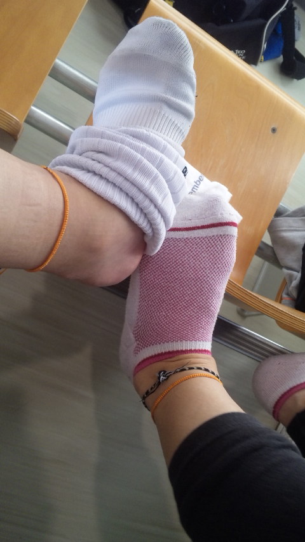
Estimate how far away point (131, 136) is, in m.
0.323
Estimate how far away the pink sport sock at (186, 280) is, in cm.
39.5
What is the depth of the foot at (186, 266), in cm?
39.5
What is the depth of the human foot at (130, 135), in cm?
37.0
